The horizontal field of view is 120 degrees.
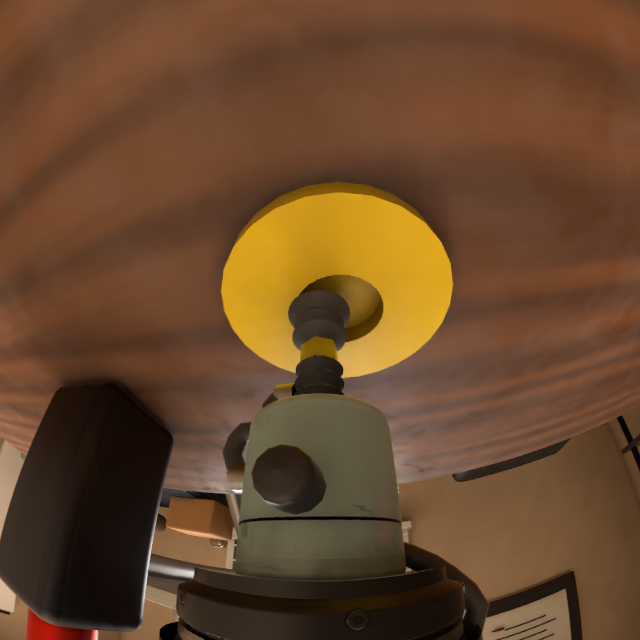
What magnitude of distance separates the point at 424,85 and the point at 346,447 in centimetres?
10.8

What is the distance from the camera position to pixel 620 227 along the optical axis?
10.0 centimetres

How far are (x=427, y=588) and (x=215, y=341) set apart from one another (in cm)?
14.4

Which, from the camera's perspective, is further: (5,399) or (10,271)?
(5,399)

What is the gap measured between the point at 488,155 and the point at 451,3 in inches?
2.29

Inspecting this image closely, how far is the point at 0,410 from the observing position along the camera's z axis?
10.72 inches

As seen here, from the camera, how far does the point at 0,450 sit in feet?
3.429

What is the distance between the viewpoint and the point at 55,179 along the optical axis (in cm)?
8.7

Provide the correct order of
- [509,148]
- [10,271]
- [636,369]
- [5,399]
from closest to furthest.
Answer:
1. [509,148]
2. [10,271]
3. [636,369]
4. [5,399]

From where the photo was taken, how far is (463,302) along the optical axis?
13.7cm

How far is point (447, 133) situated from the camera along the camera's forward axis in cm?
8.5

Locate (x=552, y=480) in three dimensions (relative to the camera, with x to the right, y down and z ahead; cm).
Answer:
(177.4, 122.5, 161.4)

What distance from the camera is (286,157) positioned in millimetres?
93

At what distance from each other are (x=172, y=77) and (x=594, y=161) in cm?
17.0

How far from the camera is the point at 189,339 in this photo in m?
0.154

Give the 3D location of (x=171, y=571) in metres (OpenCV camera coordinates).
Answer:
(-0.305, 0.516, 0.420)

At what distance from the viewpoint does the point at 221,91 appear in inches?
2.99

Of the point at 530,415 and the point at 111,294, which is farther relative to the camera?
the point at 530,415

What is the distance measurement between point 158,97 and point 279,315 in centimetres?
9.7

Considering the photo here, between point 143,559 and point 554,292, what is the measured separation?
0.313 metres

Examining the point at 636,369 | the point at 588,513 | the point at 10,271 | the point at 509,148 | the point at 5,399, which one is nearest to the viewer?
the point at 509,148

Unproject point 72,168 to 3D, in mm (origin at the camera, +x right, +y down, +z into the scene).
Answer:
(-103, -63, 86)

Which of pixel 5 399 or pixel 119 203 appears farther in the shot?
pixel 5 399
